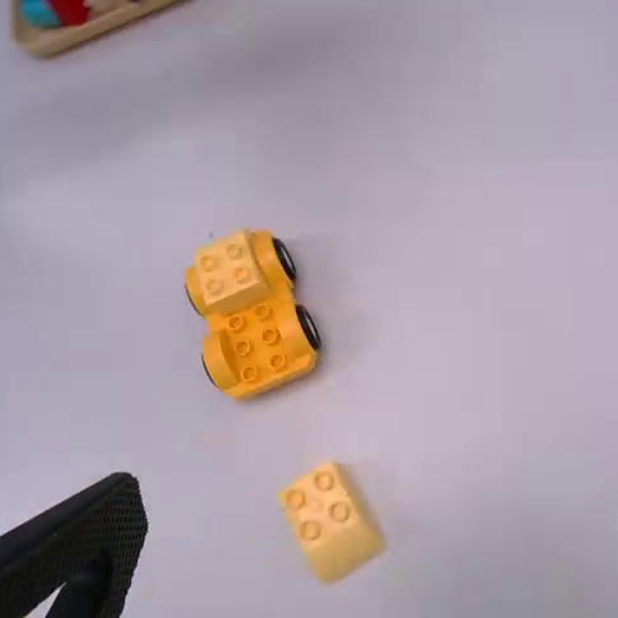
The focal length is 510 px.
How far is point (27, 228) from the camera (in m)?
0.369
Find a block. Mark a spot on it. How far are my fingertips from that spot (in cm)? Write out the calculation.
Where the fingertips would meet: pixel (383, 500), depth ~ 9.5 cm
Block: pixel (336, 533), depth ~ 23.1 cm
Forward = object depth - fingertip depth = 23.1 - 9.5 = 13.6 cm
Right of the fingertips ~ -2.1 cm
Down from the fingertips ~ 6.6 cm
Total distance = sqrt(forward**2 + right**2 + down**2) = sqrt(13.6**2 + (-2.1)**2 + 6.6**2) = 15.3 cm
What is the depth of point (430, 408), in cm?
26.7
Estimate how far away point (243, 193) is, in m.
0.345
